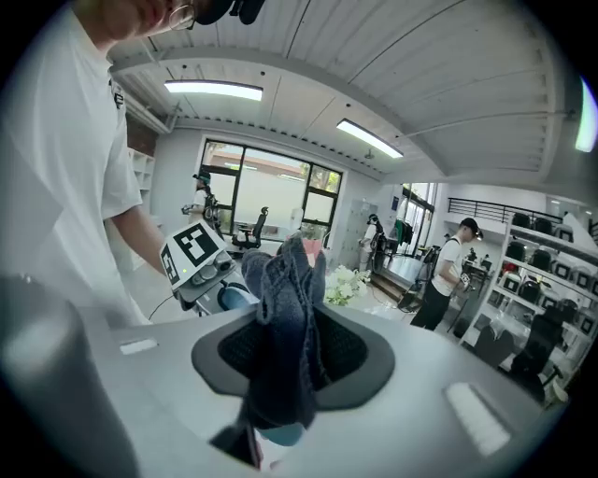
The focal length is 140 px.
Give me the depth of the spot at x=185, y=166. Tell me briefly. Approximately 2.44 metres.
Please identify which of the spot at x=316, y=203 and the plate located at x=234, y=297 is nearest the camera. Tell me briefly. Looks like the plate located at x=234, y=297.
Looking at this photo, what's the depth of the spot at x=394, y=249? Answer in a sentence. That's 4.10 metres.
What is the distance between the camera and the cloth located at x=285, y=336? Answer in a sentence. I'd estimate 0.08 metres.
Calculate the distance from the cloth located at x=285, y=336 to the plate located at x=234, y=297. Tell me briefly. Around 0.15 metres, point to point.
Please compute the straight-line distance between the spot at x=174, y=174 and the spot at x=322, y=133. Answer in a sentence. I get 3.30 metres.
